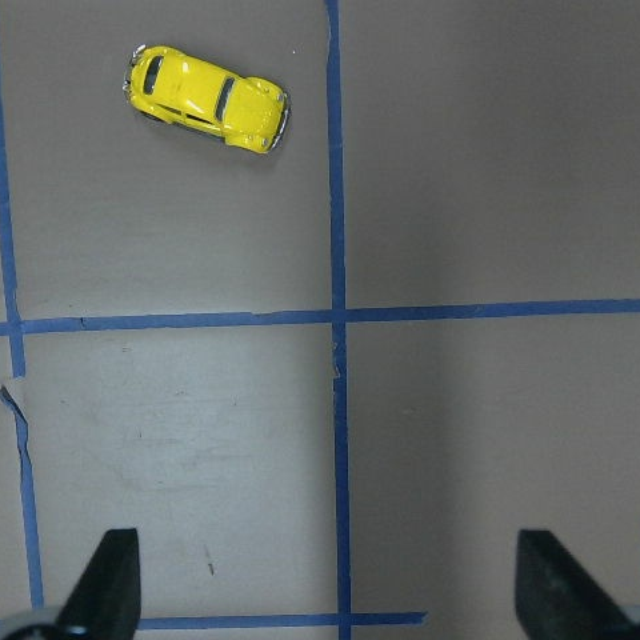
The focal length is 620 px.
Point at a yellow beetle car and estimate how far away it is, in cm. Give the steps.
Position in the image: (207, 100)
Edges: (128, 72), (285, 125)
Size in pixels = sqrt((285 - 128)**2 + (125 - 72)**2) = 166 px
Physical size ~ 11.4 cm
Distance = focal length * physical size / size in pixels = 620 * 11.4 / 166 = 42.6 cm
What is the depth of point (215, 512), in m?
0.479
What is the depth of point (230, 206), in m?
0.451
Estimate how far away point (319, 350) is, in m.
0.462
